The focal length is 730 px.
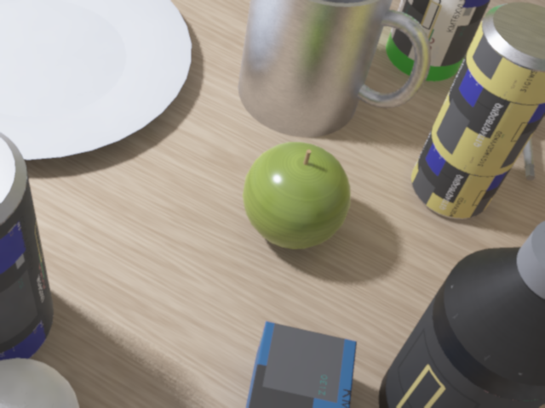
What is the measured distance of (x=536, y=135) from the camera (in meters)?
0.523

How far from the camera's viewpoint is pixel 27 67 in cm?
48.6

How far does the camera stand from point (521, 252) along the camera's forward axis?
0.273 meters

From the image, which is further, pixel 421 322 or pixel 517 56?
pixel 517 56

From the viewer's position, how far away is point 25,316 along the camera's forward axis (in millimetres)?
336

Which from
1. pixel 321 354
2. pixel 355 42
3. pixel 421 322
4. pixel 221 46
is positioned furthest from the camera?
pixel 221 46

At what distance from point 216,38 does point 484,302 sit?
324 millimetres

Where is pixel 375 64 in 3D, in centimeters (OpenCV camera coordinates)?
(7.7, -10.5, 54.5)

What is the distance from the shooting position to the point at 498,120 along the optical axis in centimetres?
39.0

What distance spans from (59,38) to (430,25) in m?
0.258

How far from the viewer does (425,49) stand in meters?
0.435

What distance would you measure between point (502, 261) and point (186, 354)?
0.175 meters

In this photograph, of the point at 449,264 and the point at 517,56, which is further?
the point at 449,264

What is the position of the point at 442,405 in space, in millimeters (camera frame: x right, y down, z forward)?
(75, 89, 320)

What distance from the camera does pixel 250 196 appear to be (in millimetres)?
404

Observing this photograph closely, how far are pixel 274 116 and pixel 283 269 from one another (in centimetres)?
11.1

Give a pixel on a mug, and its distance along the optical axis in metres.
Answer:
[320,62], 0.436 metres

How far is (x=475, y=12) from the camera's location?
49.6cm
